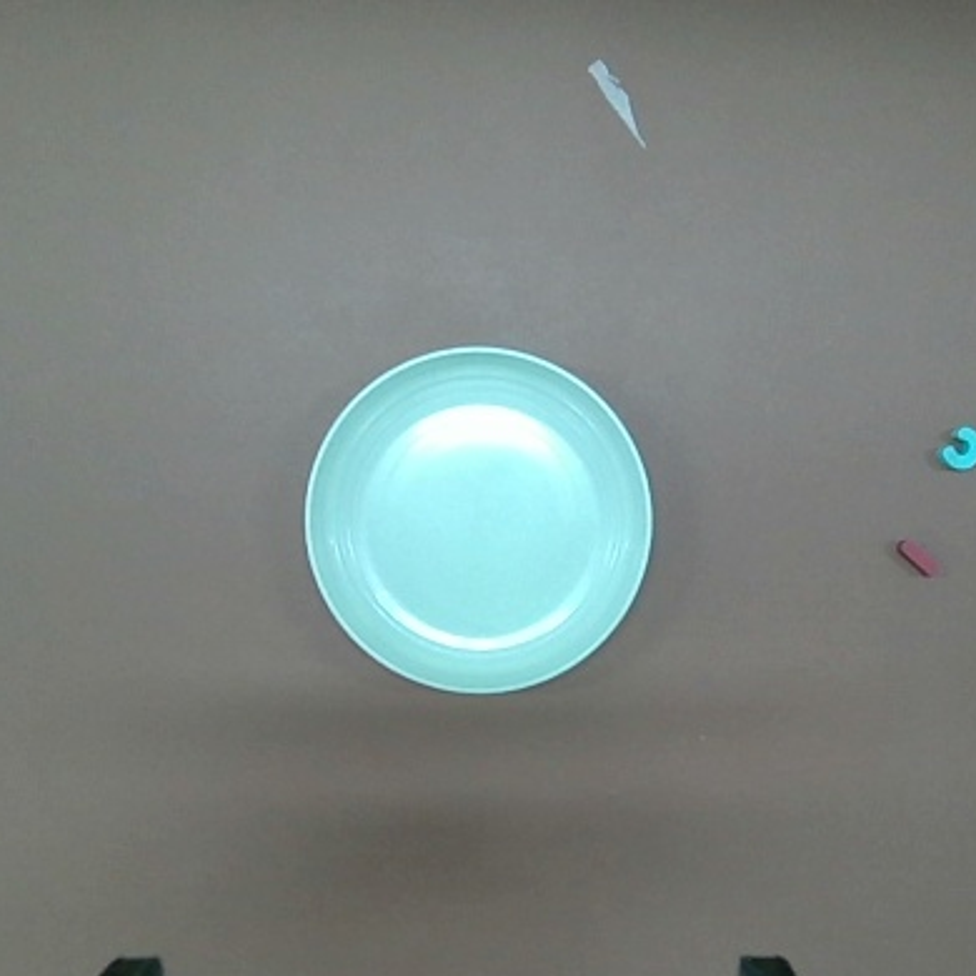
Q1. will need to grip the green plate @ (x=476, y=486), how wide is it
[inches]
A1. 7.7

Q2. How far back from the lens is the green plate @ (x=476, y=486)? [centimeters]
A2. 57.0

